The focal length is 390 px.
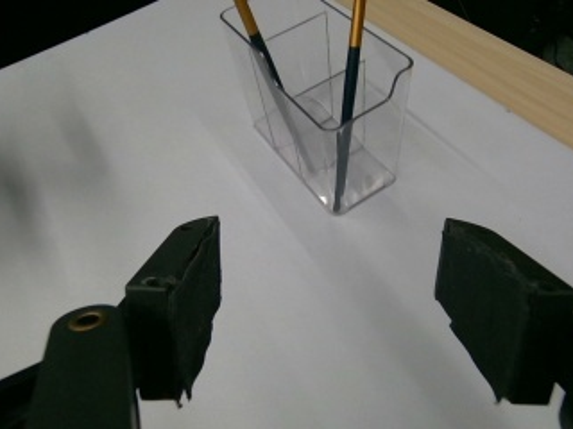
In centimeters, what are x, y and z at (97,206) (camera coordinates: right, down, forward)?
(-15.6, -0.7, 32.3)

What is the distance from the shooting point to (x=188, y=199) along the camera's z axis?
0.313m

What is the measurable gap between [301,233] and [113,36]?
361 millimetres

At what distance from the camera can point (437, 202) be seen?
278 millimetres

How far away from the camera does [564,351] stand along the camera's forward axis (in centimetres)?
6.8

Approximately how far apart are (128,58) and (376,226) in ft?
1.120

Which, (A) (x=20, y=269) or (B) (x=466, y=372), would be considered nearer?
(B) (x=466, y=372)

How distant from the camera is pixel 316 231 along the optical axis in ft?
0.917

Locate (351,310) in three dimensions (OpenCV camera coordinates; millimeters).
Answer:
(41, 60, 245)

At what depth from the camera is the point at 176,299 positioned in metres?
0.069

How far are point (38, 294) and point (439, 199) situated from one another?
30.1 centimetres

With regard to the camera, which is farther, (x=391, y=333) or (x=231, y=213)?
(x=231, y=213)

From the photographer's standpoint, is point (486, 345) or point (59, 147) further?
point (59, 147)

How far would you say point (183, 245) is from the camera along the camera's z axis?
8.3cm

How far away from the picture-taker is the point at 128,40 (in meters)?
0.455

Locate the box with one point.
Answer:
(332, 115)

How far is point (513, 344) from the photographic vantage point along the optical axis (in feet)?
0.232

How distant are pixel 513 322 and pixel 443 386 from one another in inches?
6.66
